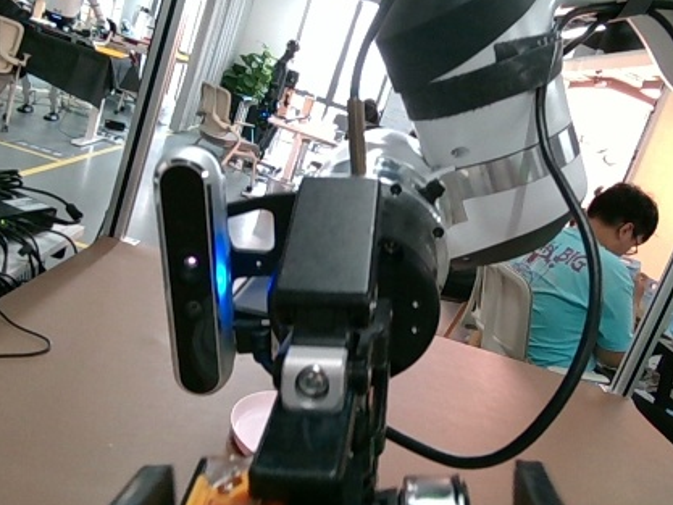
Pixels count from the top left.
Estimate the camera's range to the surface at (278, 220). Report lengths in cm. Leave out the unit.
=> 24.0
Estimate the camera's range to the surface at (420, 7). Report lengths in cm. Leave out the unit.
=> 34.7
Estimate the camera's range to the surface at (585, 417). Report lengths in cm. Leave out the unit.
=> 120.9
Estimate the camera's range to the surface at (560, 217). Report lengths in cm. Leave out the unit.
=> 37.2
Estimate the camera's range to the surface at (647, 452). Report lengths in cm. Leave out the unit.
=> 113.7
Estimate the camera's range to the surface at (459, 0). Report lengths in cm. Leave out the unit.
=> 33.7
